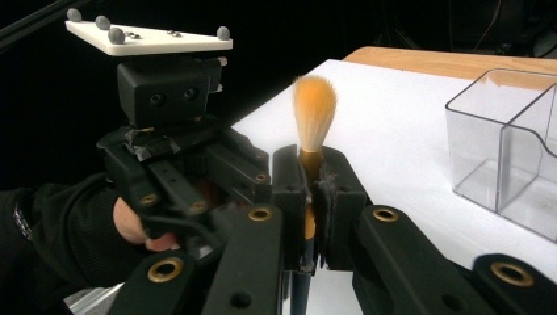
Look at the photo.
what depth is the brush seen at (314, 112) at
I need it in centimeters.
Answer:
Depth: 8.4cm.
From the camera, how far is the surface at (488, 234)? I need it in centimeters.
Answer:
Looks like 23.5cm.
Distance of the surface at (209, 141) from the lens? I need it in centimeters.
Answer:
Estimated at 17.3cm.
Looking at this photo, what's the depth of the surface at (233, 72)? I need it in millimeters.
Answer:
1190mm, roughly.
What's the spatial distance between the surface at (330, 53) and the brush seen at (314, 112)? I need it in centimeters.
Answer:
147.5cm or so.
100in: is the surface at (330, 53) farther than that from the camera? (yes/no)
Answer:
no
